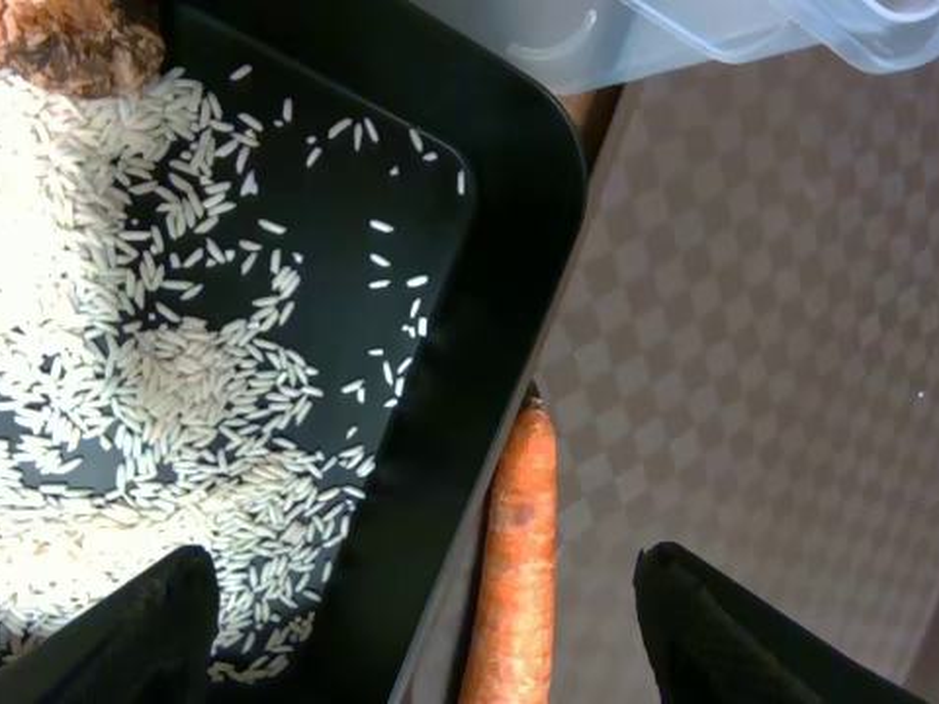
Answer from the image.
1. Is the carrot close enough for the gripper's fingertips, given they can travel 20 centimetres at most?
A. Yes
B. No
A
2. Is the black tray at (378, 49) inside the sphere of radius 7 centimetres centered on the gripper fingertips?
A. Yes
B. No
B
